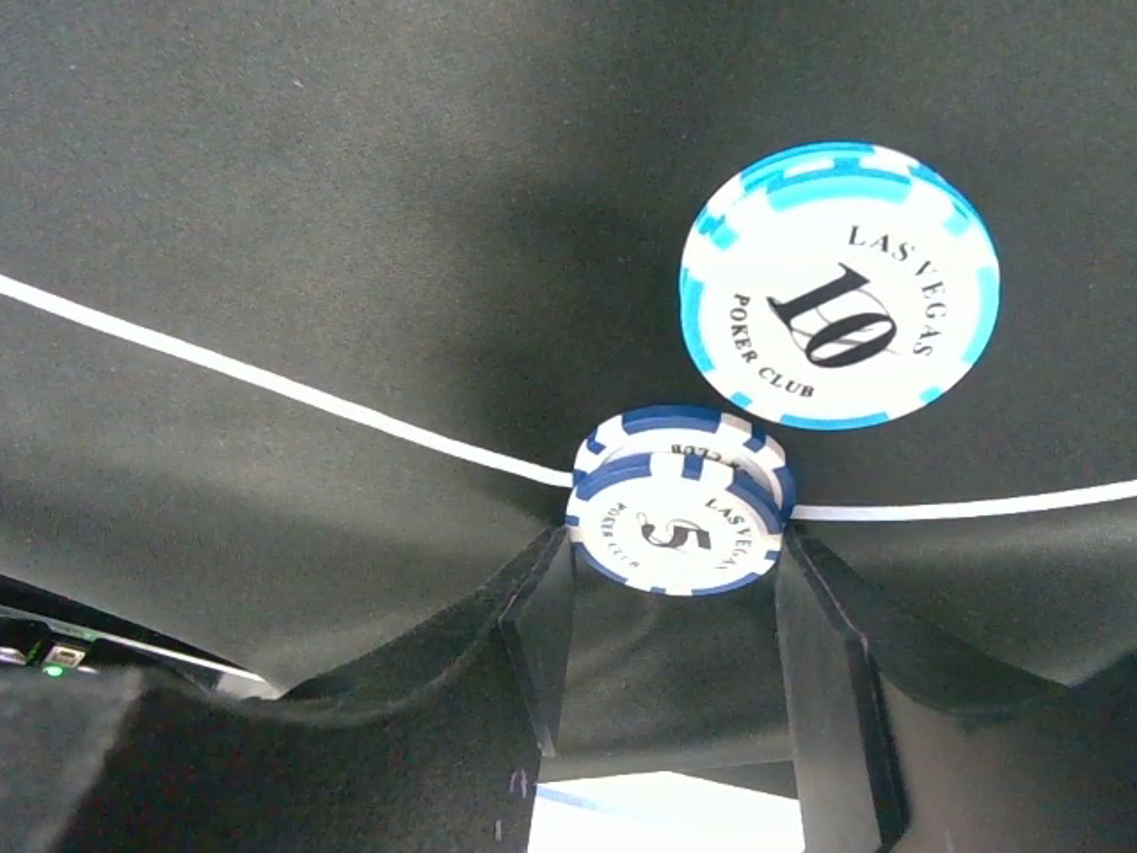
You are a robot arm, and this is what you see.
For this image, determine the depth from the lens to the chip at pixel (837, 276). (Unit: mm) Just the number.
95

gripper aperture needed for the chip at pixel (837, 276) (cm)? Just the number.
3.9

